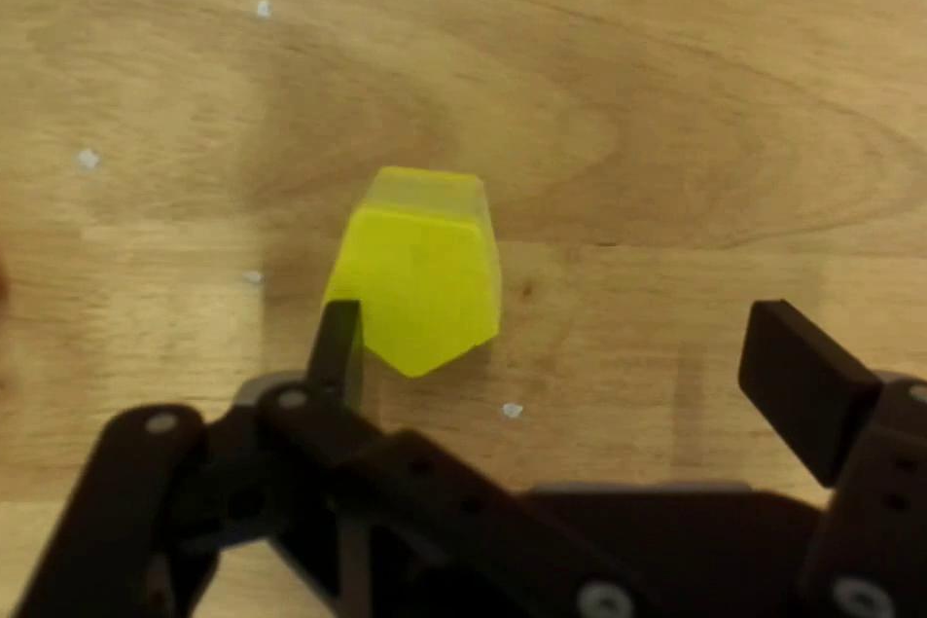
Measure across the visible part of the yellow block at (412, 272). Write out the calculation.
Real size ≈ 3.7 cm
Edge pixels: (333, 267), (500, 278)
Apparent size = sqrt((500 - 333)^2 + (278 - 267)^2) = 167 px
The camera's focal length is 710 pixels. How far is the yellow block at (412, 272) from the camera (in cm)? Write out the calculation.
Depth = focal length * real size / apparent size = 710 * 3.7 / 167 = 15.7 cm
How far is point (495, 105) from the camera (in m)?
0.197
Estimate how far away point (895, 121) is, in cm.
20.9
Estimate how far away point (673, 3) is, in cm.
19.8
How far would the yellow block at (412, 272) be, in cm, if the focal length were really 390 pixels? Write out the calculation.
Depth = focal length * real size / apparent size = 390 * 3.7 / 167 = 8.6 cm
